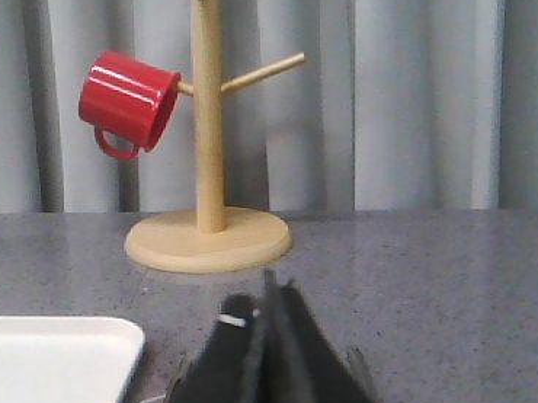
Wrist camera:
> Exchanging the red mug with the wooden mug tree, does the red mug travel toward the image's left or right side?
right
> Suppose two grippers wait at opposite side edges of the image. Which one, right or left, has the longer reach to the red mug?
right
